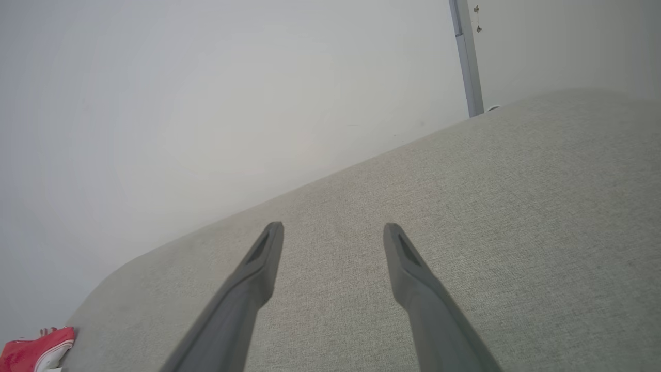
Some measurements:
How big is the depth gap between pixel <549, 82> and pixel <127, 18>, in inches? Answer: Roughly 4.4 inches
What's the distance from my viewpoint to pixel <537, 133>, in inches? Answer: Roughly 12.0 inches
Give the depth of pixel <327, 283> relative to the camera. Measure in inches. Answer: Roughly 10.0 inches
How far does the camera sit from pixel <230, 351>, in inches? Answer: Roughly 2.5 inches
